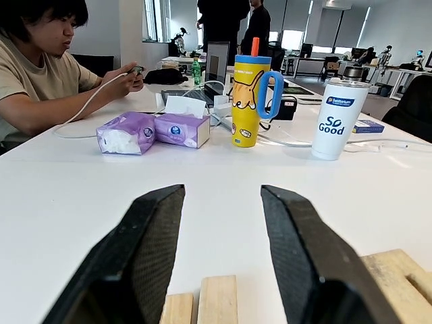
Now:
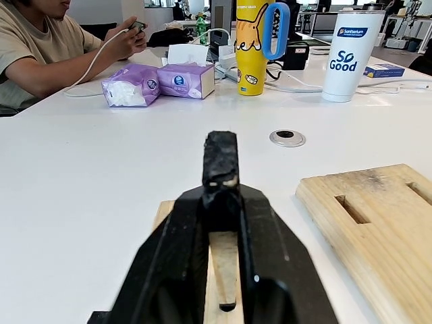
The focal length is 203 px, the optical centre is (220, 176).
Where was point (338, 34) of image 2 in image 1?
[327, 102]
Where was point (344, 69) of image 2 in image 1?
[332, 132]
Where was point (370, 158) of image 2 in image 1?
[365, 231]
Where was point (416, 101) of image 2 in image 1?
[398, 162]
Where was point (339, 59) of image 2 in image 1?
[328, 123]
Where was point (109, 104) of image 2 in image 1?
[102, 151]
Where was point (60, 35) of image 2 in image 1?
[56, 70]
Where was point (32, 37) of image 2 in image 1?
[27, 72]
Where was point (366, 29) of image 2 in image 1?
[353, 100]
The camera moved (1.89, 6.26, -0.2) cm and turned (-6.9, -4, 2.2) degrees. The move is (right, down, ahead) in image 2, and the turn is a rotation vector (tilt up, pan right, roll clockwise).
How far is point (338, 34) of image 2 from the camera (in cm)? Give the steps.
Same point in image 1: (327, 102)
Lens distortion: small
Without the rotation = (327, 102) rotated by (6.9, 4, -2.2) degrees = (349, 64)
Disparity in y = 64 − 34 = 30 px
Pixels from centre = 64 − 176 = -112 px
Depth = (focal length × move down − pixels from centre × move ahead) / disparity = (203 × 6.26 − (-112) × (-0.2)) / 30 = (1270.78 − 22.4) / 30 = 1248.38 / 30 = 41.6 cm
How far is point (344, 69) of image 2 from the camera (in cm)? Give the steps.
Same point in image 1: (332, 132)
Lens distortion: small
Without the rotation = (332, 132) rotated by (6.9, 4, -2.2) degrees = (353, 98)
Disparity in y = 98 − 69 = 29 px
Pixels from centre = 98 − 176 = -78 px
Depth = (focal length × move down − pixels from centre × move ahead) / disparity = (203 × 6.26 − (-78) × (-0.2)) / 29 = (1270.78 − 15.6) / 29 = 1255.18 / 29 = 43.3 cm
